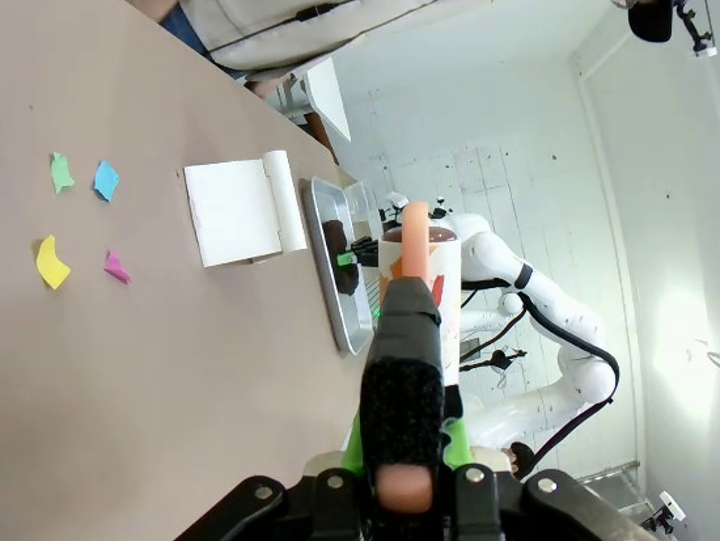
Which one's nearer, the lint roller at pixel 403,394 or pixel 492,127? The lint roller at pixel 403,394 is closer.
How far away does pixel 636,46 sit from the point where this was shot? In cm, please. The depth is 244.2 cm.
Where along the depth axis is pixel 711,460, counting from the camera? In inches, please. Estimated at 90.6 in.
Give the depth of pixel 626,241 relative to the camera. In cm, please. The camera is 342.8 cm from pixel 626,241.
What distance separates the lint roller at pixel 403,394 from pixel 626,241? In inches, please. Looks like 156.6 in.
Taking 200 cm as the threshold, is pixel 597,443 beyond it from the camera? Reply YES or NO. YES
